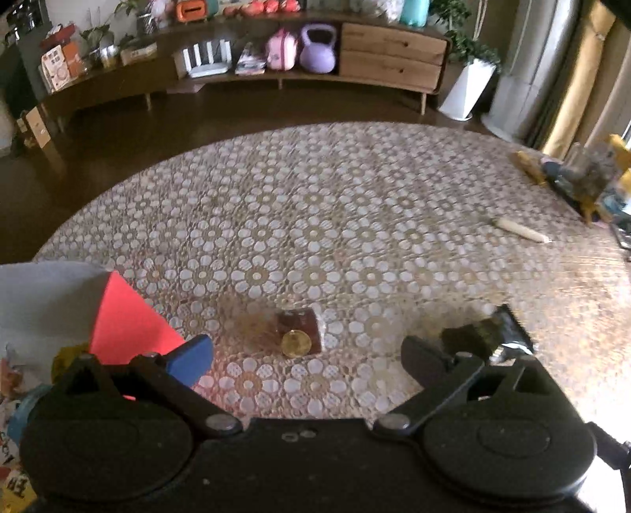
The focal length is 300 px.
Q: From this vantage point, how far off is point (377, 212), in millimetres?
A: 291 millimetres
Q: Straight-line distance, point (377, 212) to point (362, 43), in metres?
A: 1.256 metres
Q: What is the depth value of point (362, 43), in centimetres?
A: 104.9 centimetres
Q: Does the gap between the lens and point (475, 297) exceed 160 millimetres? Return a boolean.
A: true
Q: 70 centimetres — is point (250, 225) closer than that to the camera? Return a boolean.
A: true
